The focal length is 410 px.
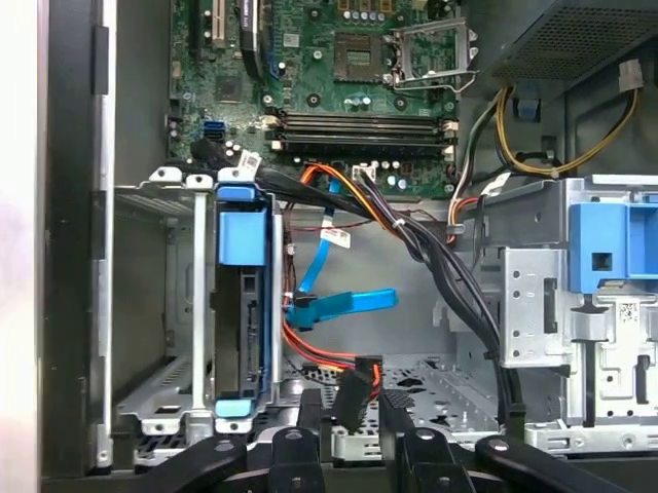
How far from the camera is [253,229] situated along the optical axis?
201 mm

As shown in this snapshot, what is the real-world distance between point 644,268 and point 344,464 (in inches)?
7.03

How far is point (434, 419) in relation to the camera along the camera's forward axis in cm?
24.3

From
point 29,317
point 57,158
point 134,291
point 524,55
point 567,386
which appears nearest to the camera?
point 57,158

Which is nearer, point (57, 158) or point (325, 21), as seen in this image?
point (57, 158)

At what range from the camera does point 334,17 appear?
1.144 feet

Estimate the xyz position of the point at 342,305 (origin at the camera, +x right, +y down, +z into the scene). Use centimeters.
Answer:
(1.0, 3.2, 24.4)

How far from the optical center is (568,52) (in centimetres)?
28.6

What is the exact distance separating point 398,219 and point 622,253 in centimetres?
13.3

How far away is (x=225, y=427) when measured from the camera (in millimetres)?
197

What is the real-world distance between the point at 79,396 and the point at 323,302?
13.5 centimetres

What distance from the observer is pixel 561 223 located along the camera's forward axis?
0.697 feet

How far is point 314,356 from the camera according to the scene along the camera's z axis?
0.843ft

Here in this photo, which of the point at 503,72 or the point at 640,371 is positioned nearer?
the point at 640,371

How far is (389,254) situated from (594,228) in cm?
18.5

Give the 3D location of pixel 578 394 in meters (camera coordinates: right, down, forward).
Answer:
(0.130, 0.074, 0.209)

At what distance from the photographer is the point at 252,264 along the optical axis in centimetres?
20.1
